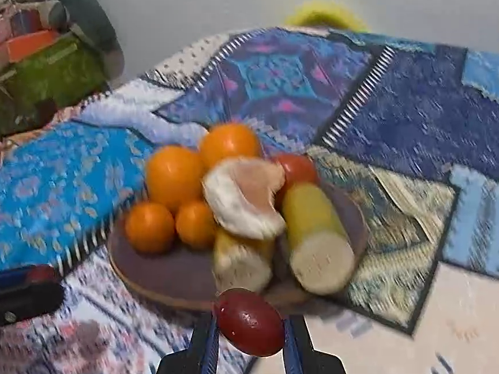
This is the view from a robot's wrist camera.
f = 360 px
Considering the location of the red tomato at <248, 322>, what displacement along the camera's left/right, up/down and forward/back would the dark brown plate at <177, 277> need to reach it? (Unit: cm) 4.7 right, then 0.2 down, then 12.3 back
What is the depth of the red tomato at <248, 322> relative to the peeled pomelo wedge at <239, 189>, as seen from the camera: closer or farther? closer
Is the red tomato at <248, 322> too wide to fit between the fingers when they open to 4 centimeters? (Y/N) N.
Where is the red tomato at <248, 322> vertically in the frame compared to the peeled pomelo wedge, up or down? down
